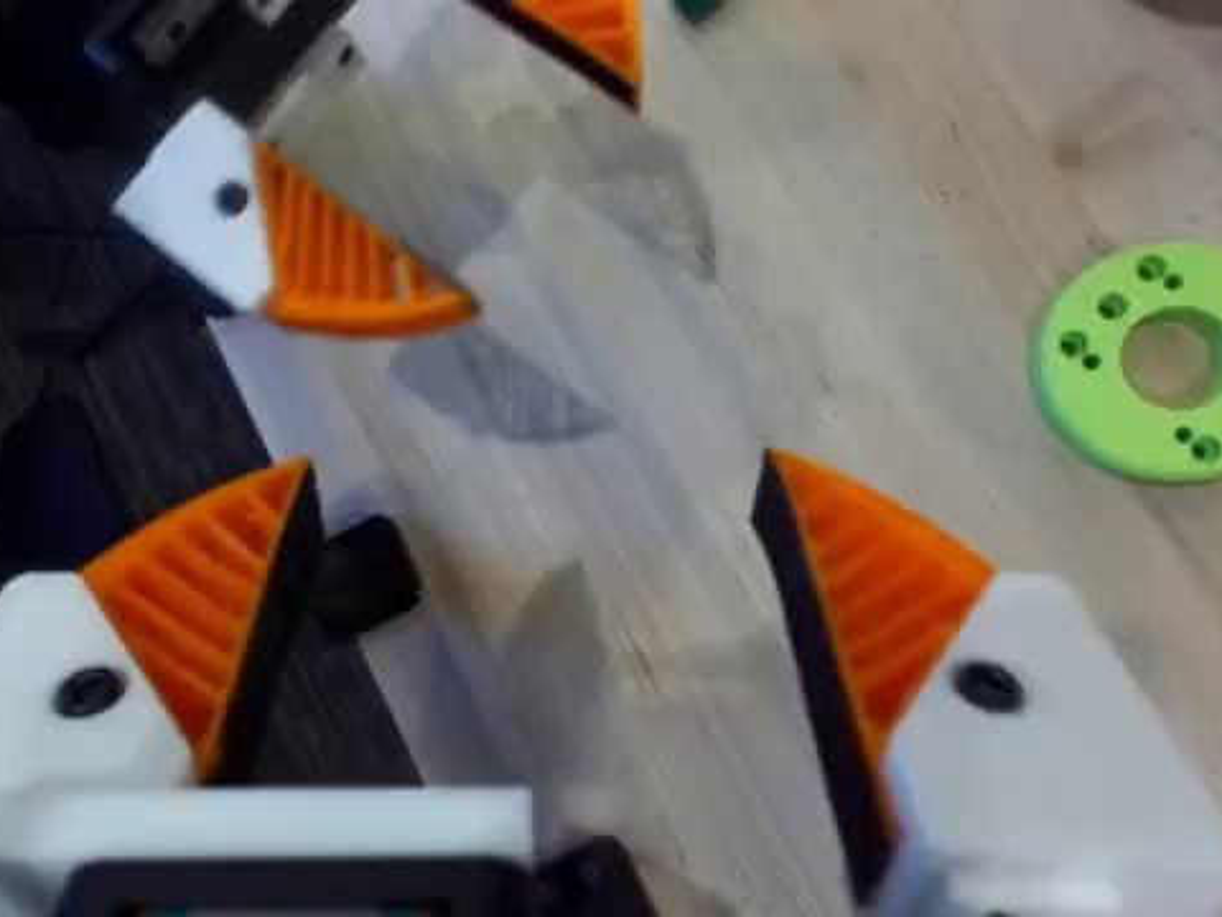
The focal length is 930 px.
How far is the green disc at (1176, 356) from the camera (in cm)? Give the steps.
True size ≈ 8.8 cm
Opposite edges: (1176, 243), (1176, 480)
Size in the image = 480 − 243 = 237 px
Depth = focal length × true size ÷ size in the image = 930 × 8.8 ÷ 237 = 34.5 cm
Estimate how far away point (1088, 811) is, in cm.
10.1
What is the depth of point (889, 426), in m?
0.382
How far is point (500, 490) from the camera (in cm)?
42.2
